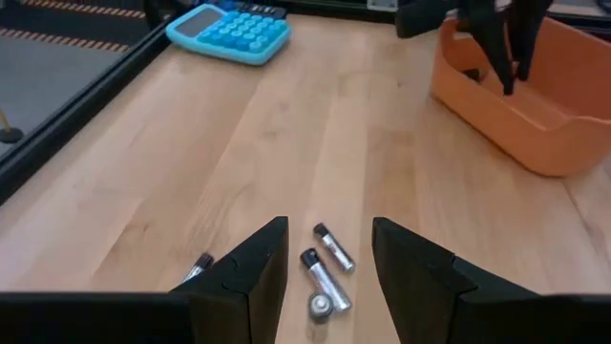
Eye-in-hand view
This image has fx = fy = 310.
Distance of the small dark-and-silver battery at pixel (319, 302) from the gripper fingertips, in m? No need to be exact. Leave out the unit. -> 0.12
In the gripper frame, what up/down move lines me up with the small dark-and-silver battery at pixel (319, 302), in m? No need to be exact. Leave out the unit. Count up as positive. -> -0.10
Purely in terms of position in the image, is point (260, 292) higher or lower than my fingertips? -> lower
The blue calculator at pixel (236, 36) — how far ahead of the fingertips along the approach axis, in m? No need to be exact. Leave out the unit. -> 0.36
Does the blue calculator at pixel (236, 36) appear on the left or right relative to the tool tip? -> left
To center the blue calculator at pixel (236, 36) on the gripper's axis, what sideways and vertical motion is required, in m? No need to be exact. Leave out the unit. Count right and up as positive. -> (-0.11, 0.09)
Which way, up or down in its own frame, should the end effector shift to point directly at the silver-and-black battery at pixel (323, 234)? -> down
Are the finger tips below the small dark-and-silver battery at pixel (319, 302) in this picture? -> no
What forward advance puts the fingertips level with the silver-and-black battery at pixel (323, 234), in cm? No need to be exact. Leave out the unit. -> 11
